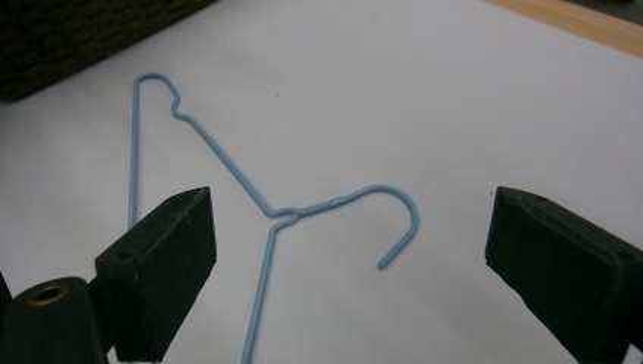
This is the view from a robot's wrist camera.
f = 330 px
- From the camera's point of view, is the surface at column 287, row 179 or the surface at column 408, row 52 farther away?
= surface at column 408, row 52
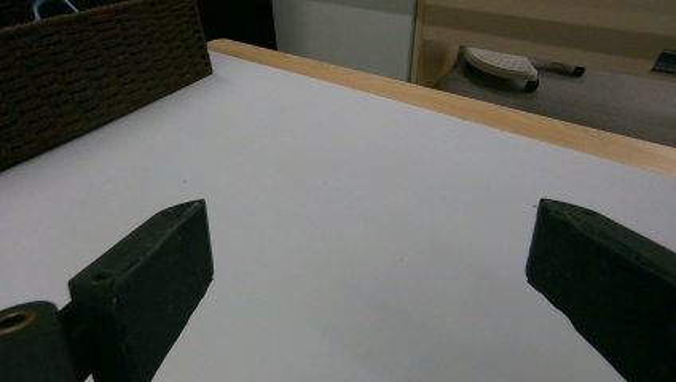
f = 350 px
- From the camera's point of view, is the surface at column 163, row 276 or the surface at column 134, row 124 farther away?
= surface at column 134, row 124
